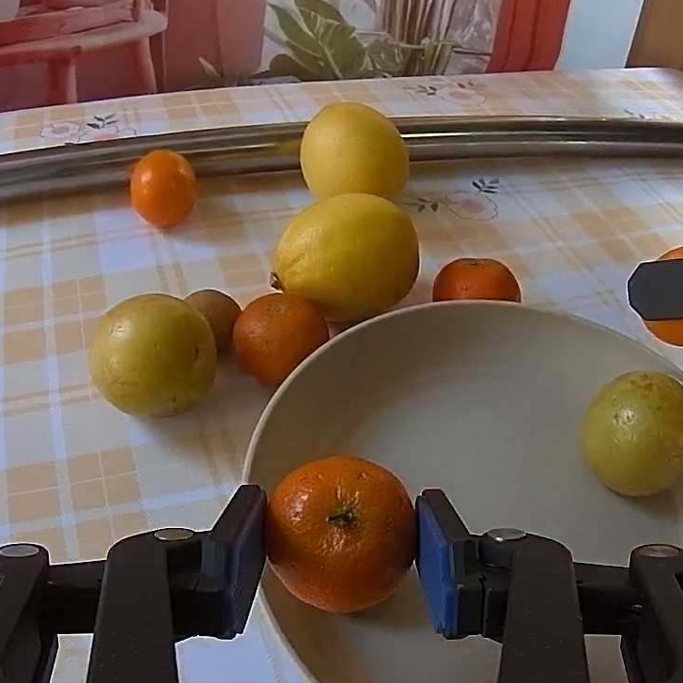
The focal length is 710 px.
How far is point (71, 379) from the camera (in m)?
0.27
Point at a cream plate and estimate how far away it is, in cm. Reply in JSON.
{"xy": [472, 398], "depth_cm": 27.9}
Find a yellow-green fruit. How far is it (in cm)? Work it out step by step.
Location: (347, 255)
Edges: (293, 220), (408, 291)
Size in the image = √((408 − 293)² + (291 − 220)²) = 135 px
True size ≈ 5.6 cm
Distance from the camera = focal length × true size ÷ size in the image = 710 × 5.6 ÷ 135 = 29.5 cm
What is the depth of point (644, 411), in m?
0.23
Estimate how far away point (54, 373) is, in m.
0.27
